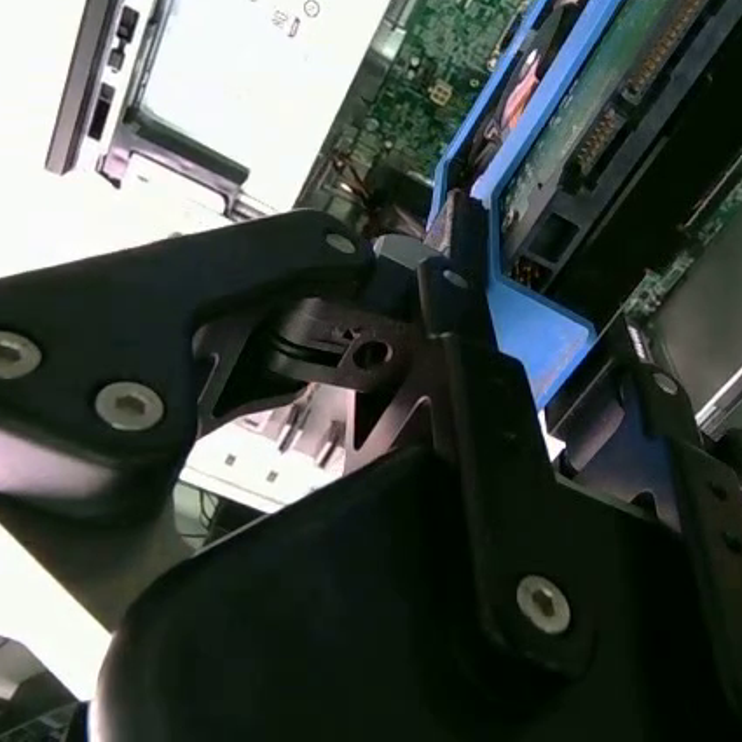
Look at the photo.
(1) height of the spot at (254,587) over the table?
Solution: 41.5 centimeters
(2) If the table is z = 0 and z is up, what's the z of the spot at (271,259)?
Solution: 36.7 centimeters
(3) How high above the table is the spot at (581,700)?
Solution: 41.7 centimeters
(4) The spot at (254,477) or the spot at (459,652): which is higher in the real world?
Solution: The spot at (459,652)
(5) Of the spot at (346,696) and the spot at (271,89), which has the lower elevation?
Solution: The spot at (271,89)
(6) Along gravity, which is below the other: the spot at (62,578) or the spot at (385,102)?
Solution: The spot at (385,102)
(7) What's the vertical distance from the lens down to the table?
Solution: 45.3 centimeters
